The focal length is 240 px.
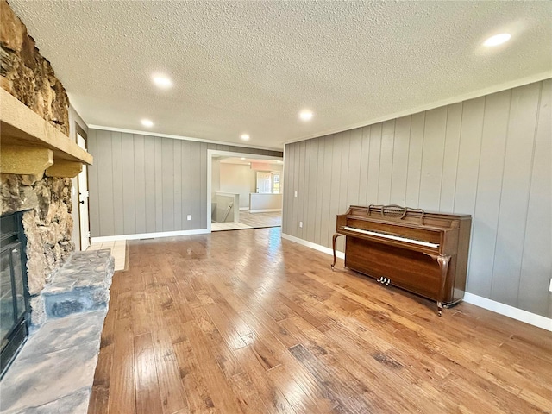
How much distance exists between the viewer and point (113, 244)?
448 cm

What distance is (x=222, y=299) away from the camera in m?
2.48

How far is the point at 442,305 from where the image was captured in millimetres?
2395

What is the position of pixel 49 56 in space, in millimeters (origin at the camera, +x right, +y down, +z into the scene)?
(-1829, -1216, 1935)

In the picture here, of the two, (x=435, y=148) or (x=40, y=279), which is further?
(x=435, y=148)

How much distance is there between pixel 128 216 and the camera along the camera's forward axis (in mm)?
4852

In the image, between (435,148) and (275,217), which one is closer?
(435,148)

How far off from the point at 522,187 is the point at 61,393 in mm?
3589

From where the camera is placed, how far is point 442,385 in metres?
1.46

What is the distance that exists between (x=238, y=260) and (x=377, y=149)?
2710 mm

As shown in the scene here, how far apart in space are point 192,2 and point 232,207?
6.32 m

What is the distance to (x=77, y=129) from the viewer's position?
354 cm

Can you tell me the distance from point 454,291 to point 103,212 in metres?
5.64

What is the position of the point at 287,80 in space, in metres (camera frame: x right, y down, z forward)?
(0.11, -1.20, 2.28)

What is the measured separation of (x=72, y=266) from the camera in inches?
83.7

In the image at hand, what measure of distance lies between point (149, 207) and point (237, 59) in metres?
4.10

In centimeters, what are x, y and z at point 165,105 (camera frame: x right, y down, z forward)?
(-143, -131, 308)

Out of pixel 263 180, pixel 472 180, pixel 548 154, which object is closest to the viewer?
pixel 548 154

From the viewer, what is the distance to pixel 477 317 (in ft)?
7.42

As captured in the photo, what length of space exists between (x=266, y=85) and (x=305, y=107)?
0.79 metres

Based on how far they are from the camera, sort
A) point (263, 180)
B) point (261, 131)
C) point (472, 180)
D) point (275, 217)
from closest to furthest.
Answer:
1. point (472, 180)
2. point (261, 131)
3. point (275, 217)
4. point (263, 180)

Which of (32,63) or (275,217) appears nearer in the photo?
(32,63)

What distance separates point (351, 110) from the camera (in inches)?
124
